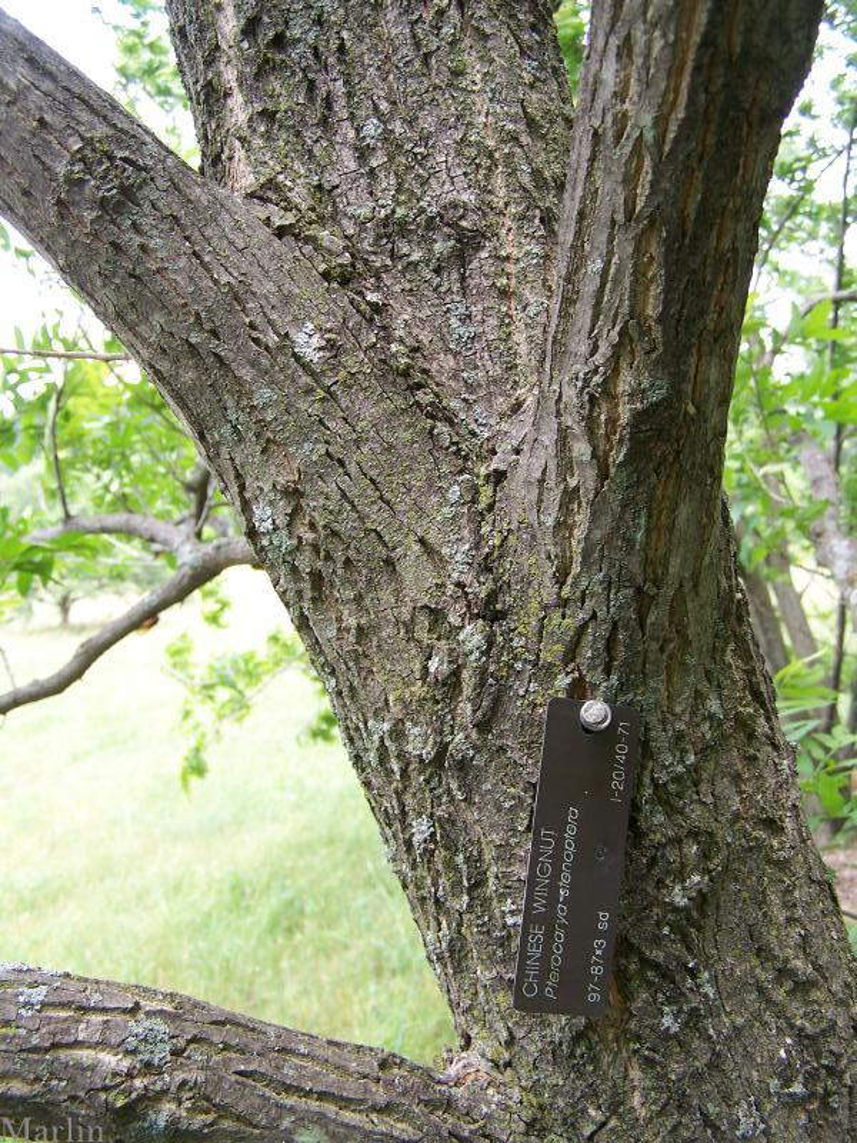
What's the range from the camera to the metal label tag at (576, 859)? Give it in inches. Just the number. 16
For this image, is pixel (599, 449) less than 30 inches away from the camera? Write 1 for yes and 0 for no. 1
What's the camera's distance to pixel (590, 542)? Give it in inches. Just the number. 16
